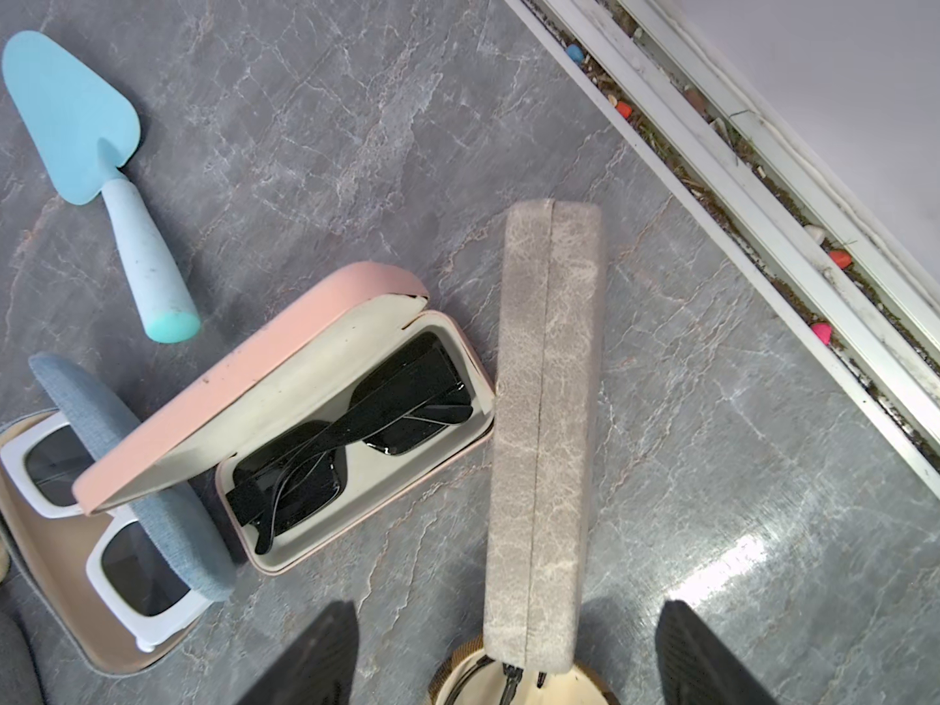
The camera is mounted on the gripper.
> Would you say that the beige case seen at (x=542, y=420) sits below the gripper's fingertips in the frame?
No
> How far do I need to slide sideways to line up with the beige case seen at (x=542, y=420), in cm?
Right 1.4 centimeters
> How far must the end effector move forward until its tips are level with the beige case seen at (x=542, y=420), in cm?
7.0 centimeters
